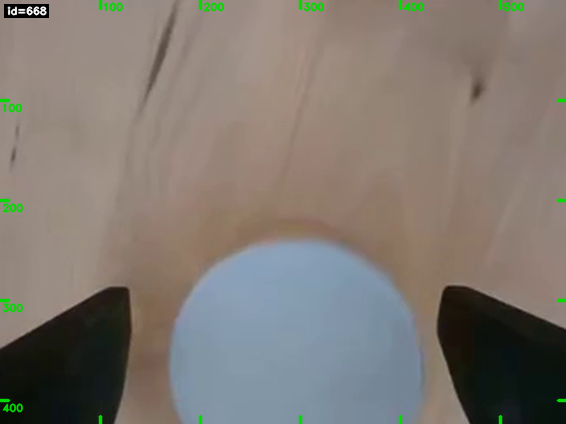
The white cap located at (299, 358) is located 0.013 m from the end effector's fingertips.
